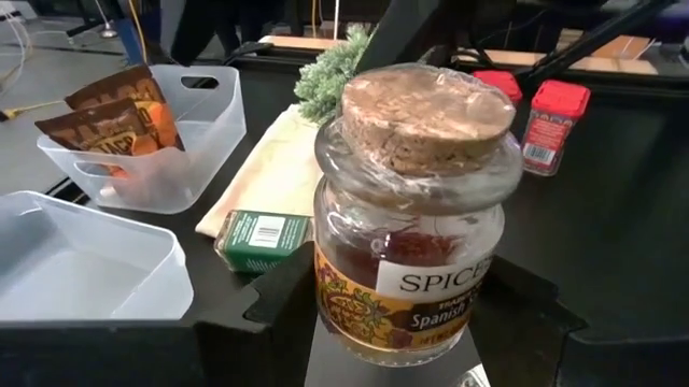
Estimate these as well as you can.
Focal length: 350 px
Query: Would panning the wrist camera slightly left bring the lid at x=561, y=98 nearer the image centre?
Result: No
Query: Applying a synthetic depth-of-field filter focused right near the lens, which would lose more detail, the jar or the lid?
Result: The lid
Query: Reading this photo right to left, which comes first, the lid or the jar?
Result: The lid
